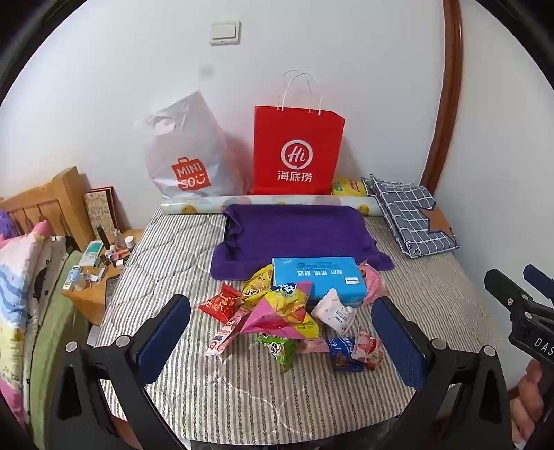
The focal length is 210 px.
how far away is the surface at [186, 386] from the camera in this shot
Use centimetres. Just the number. 22.8
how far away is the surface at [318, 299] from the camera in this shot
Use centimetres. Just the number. 32.3
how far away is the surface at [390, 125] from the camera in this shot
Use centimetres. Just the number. 60.6
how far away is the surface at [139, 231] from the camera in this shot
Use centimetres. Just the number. 75.8
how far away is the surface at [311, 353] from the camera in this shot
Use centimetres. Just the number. 29.4
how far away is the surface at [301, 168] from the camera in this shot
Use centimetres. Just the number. 56.3
